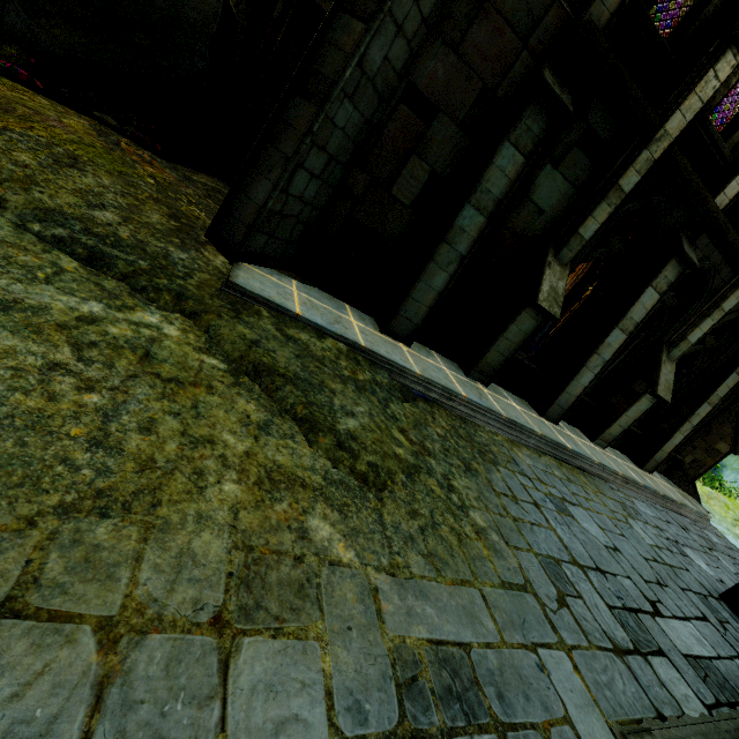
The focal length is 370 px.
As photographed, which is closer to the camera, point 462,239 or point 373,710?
point 373,710

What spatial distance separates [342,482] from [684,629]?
523cm

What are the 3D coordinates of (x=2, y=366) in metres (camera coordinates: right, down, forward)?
(-2.29, -0.02, 2.31)

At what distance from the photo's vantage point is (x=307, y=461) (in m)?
3.24

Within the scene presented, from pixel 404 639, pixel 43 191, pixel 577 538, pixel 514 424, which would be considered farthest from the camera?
pixel 514 424

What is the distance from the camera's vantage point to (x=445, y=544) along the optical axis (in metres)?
3.41

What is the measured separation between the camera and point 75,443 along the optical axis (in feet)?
7.14

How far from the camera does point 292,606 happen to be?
2.15 meters

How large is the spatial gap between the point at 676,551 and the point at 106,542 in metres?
9.88

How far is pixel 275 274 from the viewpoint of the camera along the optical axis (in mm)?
5996

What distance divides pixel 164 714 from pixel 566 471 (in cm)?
784

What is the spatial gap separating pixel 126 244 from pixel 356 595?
440 cm

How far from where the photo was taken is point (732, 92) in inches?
399

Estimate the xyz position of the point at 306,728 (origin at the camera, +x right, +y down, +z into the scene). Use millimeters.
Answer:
(-294, 1676, 1728)

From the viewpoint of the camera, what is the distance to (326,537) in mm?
2703

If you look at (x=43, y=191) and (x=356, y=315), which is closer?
(x=43, y=191)

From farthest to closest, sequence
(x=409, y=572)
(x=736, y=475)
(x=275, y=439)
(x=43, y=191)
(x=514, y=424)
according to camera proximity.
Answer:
1. (x=736, y=475)
2. (x=514, y=424)
3. (x=43, y=191)
4. (x=275, y=439)
5. (x=409, y=572)

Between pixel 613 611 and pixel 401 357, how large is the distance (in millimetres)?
4265

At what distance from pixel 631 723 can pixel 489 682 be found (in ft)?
5.01

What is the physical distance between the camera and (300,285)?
248 inches

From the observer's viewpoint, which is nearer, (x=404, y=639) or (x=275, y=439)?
(x=404, y=639)

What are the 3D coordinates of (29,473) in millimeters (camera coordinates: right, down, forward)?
(-1767, 543, 1920)

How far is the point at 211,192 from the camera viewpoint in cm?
734
